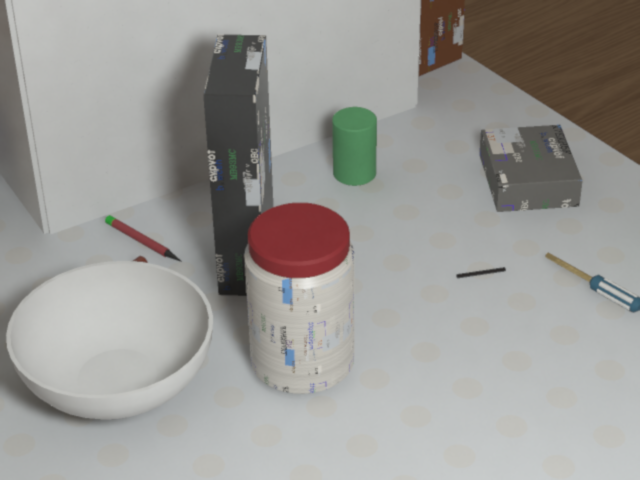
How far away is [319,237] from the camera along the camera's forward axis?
1005 millimetres

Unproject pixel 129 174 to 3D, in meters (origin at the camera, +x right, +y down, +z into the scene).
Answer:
(-0.159, -0.055, 1.224)

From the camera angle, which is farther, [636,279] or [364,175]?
[364,175]

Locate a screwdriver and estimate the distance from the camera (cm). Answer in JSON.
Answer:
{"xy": [603, 286], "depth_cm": 113.3}

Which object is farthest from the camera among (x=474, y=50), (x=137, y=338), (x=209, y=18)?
(x=474, y=50)

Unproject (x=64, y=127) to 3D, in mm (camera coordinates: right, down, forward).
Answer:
(-203, -89, 1164)

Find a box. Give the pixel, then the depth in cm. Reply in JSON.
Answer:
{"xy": [237, 150], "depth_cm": 106.2}

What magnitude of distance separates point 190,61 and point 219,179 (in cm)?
15.6

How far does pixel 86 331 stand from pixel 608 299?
1.318 ft

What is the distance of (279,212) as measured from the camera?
40.47 inches

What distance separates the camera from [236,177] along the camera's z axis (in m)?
1.078

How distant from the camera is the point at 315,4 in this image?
1.230 metres

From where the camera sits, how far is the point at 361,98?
1.315 metres

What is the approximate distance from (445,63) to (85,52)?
16.12 inches

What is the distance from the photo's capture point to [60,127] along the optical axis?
1.162 meters

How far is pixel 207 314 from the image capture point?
1.056 m

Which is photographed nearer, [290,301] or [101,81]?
[290,301]

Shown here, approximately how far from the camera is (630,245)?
1192 mm

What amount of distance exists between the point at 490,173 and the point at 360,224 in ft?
0.401
